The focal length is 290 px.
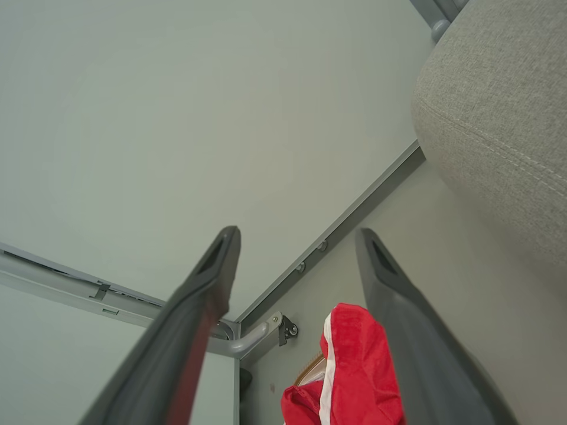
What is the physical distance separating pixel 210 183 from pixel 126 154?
0.600 ft

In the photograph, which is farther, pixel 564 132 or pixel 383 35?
pixel 383 35

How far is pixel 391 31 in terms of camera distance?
0.537 m

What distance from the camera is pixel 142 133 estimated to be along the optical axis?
59.0 cm

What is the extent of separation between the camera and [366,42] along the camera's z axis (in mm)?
542

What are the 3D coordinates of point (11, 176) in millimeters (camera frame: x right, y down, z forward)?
(-575, -77, 599)

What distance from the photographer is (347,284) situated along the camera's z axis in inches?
29.28

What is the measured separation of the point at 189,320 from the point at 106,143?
64.2 cm

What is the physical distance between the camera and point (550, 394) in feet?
1.154

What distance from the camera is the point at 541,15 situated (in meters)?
0.204

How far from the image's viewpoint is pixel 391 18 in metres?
0.524

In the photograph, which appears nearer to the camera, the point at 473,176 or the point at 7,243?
the point at 473,176

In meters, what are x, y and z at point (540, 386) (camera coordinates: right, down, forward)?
(0.341, 0.231, 0.364)

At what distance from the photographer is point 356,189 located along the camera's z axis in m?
0.727

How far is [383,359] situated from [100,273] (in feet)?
2.441

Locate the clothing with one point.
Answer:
(359,366)

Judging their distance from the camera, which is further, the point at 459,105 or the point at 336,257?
the point at 336,257

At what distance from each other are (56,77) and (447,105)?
0.630 meters
